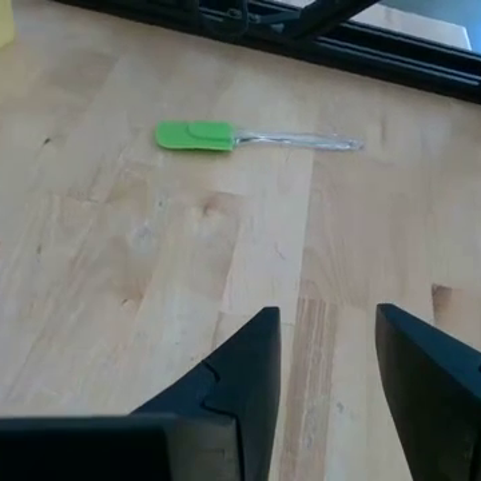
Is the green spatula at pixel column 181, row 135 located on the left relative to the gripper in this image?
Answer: yes
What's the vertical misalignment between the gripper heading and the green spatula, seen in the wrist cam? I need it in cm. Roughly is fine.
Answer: 2 cm up relative to the gripper axis.
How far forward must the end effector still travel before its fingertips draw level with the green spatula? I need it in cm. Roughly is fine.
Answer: 25 cm along the approach axis.
